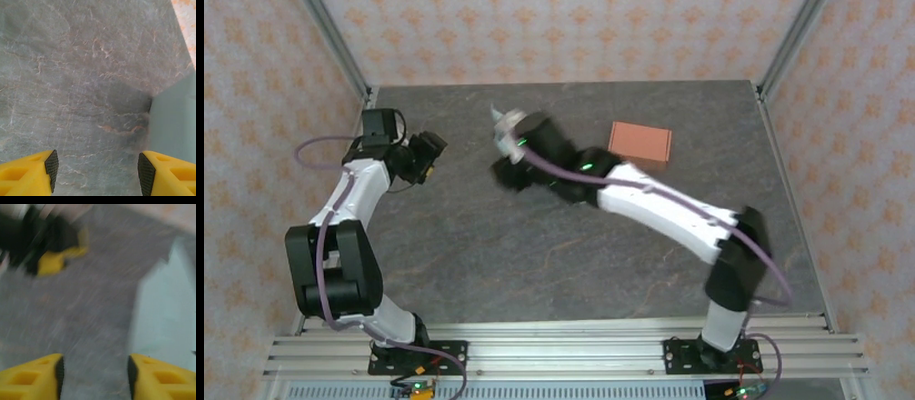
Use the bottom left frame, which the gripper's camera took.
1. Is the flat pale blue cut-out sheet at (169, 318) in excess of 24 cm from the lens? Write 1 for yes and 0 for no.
1
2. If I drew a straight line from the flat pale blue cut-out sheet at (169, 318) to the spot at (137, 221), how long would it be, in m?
Approx. 0.337 m
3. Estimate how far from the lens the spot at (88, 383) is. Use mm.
Approx. 310 mm
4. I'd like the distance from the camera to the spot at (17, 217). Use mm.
Approx. 203 mm
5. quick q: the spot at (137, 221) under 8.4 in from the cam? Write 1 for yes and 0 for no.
0
